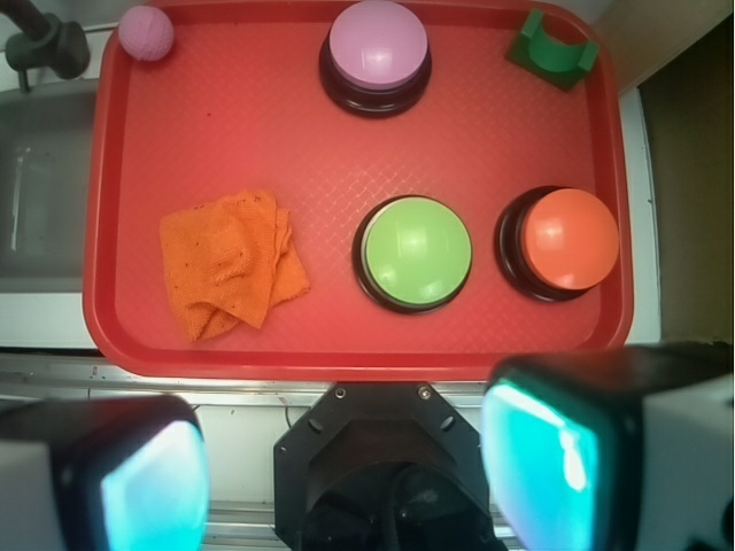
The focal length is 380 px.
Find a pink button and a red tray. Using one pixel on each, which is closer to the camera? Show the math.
Pink button: pixel (379, 45), depth ≈ 25.8 cm
Red tray: pixel (202, 125), depth ≈ 28.9 cm
Compare the depths: 25.8 < 28.9
Answer: pink button
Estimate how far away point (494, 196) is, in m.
0.29
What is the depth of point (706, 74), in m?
0.23
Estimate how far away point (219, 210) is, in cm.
26.8
